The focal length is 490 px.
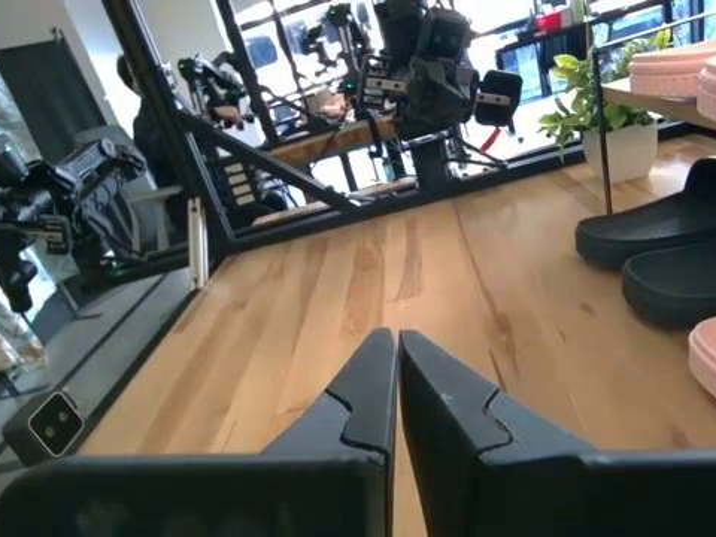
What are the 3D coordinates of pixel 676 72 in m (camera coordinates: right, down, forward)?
(0.189, -0.116, 0.285)

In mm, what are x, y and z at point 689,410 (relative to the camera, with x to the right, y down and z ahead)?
(188, 81, 272)

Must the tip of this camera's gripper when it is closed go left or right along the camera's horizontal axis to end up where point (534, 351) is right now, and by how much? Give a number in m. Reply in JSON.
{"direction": "right", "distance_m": 0.119}

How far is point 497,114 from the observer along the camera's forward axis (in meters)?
0.576

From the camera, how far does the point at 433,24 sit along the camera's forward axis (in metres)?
0.534

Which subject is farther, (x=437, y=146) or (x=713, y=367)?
(x=437, y=146)

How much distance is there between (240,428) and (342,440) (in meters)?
0.339

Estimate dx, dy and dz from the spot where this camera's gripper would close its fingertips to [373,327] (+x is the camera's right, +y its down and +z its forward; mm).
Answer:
(3, 36, 344)

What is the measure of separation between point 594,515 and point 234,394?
1.334ft

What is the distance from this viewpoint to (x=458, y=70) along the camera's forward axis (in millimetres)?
533

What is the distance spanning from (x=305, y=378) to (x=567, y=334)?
21.0 cm

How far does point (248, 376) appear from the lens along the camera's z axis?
0.434 m

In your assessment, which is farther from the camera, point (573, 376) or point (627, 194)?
point (627, 194)

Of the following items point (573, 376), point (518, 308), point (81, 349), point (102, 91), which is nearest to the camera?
point (573, 376)

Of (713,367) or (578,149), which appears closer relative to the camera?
(713,367)

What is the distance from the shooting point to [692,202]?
0.437 metres

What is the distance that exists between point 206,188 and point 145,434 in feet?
1.407

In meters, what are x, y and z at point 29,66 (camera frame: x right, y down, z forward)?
(-2.189, -1.345, 3.229)

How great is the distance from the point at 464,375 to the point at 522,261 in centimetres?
42.7

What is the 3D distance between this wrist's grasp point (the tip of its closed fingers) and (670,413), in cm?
24.4

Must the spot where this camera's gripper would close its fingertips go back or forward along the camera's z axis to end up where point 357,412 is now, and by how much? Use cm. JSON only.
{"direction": "back", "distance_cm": 4.2}

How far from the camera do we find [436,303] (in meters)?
0.457

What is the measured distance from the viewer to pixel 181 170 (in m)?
0.721

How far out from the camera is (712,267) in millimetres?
340

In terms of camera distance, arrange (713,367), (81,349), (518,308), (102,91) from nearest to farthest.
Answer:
1. (713,367)
2. (518,308)
3. (81,349)
4. (102,91)

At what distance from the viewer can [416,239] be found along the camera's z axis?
61.3 centimetres

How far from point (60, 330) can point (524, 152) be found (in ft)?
10.506
